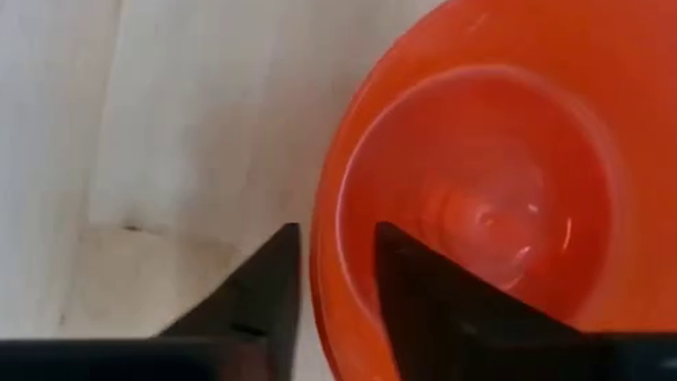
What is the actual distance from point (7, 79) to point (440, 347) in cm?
12.2

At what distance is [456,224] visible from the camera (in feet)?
0.420

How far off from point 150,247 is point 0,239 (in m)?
0.039

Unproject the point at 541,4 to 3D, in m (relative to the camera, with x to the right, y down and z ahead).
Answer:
(0.048, -0.044, 0.108)

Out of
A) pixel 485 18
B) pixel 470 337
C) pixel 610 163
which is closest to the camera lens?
pixel 470 337

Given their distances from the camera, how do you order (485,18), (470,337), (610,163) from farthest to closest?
(610,163), (485,18), (470,337)

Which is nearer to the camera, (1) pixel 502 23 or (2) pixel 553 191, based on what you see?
(1) pixel 502 23

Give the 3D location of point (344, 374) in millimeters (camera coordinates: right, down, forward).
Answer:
(1, 41, 101)

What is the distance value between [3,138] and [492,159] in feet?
0.436

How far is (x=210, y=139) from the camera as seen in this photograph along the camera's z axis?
122 mm

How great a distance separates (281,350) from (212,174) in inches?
2.71

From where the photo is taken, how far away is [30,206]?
113 millimetres

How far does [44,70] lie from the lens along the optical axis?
111 mm

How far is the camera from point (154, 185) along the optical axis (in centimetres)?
12.0

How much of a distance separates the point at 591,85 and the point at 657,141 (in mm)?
23

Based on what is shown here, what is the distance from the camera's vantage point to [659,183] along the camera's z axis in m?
0.127

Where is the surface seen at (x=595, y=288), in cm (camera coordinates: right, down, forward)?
(7.2, 2.8, 13.3)

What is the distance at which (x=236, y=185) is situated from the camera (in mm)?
125

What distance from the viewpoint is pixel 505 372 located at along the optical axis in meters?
0.056

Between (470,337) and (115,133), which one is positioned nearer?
(470,337)

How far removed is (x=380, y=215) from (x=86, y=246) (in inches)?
3.17

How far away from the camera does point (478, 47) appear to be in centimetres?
11.7

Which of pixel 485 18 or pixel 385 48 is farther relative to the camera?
pixel 385 48
